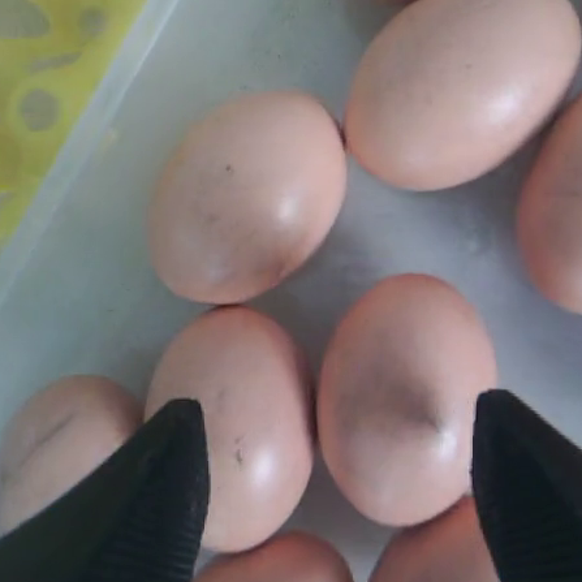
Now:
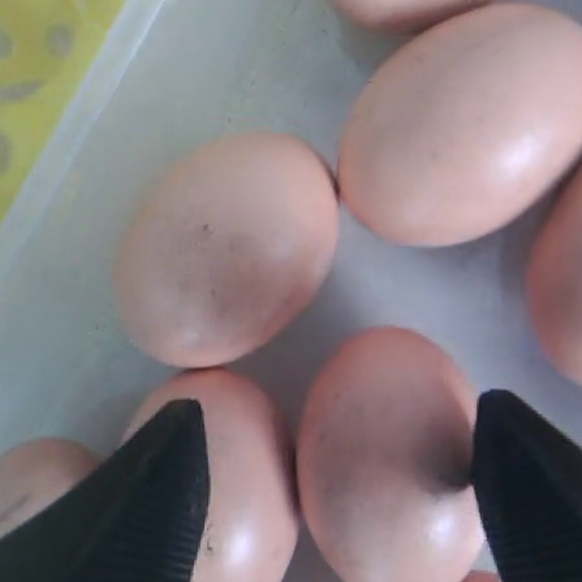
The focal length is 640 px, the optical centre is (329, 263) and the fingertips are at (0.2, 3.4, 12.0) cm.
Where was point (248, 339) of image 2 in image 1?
[268, 279]
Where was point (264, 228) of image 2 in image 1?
[280, 177]
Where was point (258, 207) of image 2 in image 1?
[274, 157]
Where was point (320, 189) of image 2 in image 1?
[329, 141]
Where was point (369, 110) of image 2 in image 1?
[370, 67]
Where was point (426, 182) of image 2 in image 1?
[423, 129]
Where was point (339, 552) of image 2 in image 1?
[350, 481]
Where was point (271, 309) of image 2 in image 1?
[287, 253]
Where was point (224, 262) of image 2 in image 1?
[244, 209]
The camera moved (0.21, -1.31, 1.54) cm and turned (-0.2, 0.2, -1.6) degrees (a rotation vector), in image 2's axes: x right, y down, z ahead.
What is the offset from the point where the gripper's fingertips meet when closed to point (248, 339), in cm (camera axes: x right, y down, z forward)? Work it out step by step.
In image 1: (268, 279)
Lens distortion: small
With the camera's turn undone = (268, 279) rotated by (0.2, -0.2, 1.6) degrees = (265, 275)
Shift in y = 275 - 339 = -64 px
Pixels from centre = 275 - 263 = 12 px
Depth = (focal length × move down - pixels from centre × move ahead) / shift = (640 × (-1.31) - 12 × 1.54) / (-64) = (-838.4 - 18.48) / (-64) = -856.88 / (-64) = 13.4 cm
Right of the camera = (x - centre x) × depth / focal length = (248 - 329) × 13.4 / 640 = -1.7 cm
Down from the camera = (y - centre y) × depth / focal length = (339 - 263) × 13.4 / 640 = 1.6 cm
From the fingertips = (right, down, depth) - fingertips = (-1.7, 1.6, 13.4) - (0.2, 3.4, 12.0) = (-1.9, -1.8, 1.4) cm
Between the fingers? no
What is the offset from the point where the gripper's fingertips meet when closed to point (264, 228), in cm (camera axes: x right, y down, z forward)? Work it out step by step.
In image 1: (280, 177)
Lens distortion: small
With the camera's turn undone = (280, 177) rotated by (0.2, -0.2, 1.6) degrees = (280, 173)
Shift in y = 173 - 228 = -55 px
Pixels from centre = 173 - 263 = -90 px
Depth = (focal length × move down - pixels from centre × move ahead) / shift = (640 × (-1.31) - (-90) × 1.54) / (-55) = (-838.4 - (-138.6)) / (-55) = -699.8 / (-55) = 12.7 cm
Right of the camera = (x - centre x) × depth / focal length = (264 - 329) × 12.7 / 640 = -1.3 cm
Down from the camera = (y - centre y) × depth / focal length = (228 - 263) × 12.7 / 640 = -0.7 cm
From the fingertips = (right, down, depth) - fingertips = (-1.3, -0.7, 12.7) - (0.2, 3.4, 12.0) = (-1.5, -4.1, 0.7) cm
Between the fingers? no
